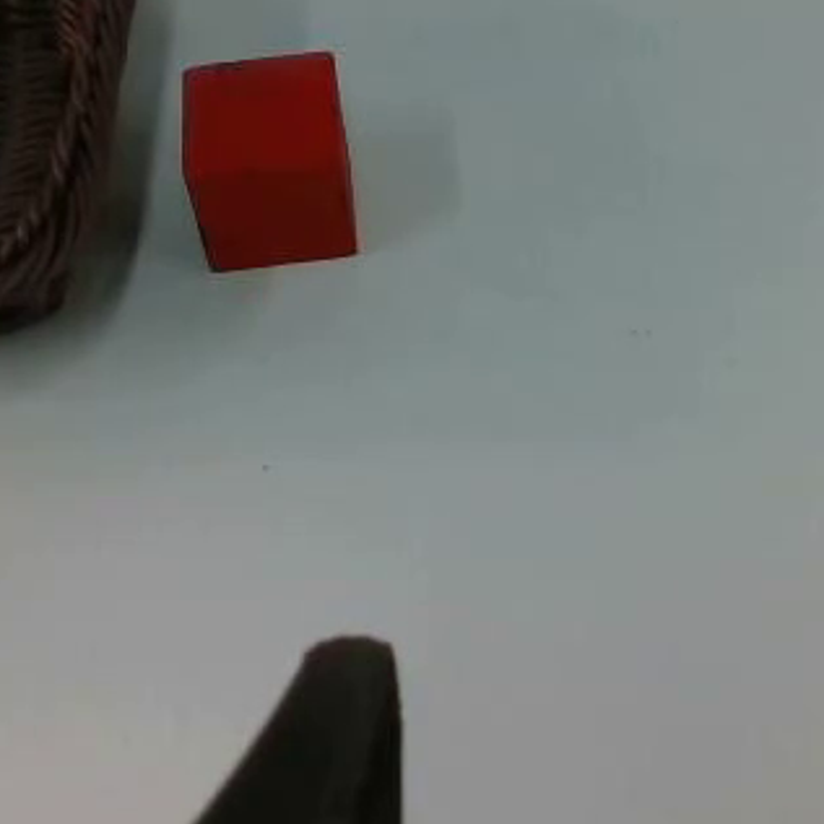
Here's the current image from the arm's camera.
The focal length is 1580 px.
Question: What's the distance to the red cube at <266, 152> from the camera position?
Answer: 48.3 cm

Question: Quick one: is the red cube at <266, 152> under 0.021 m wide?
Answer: Nope

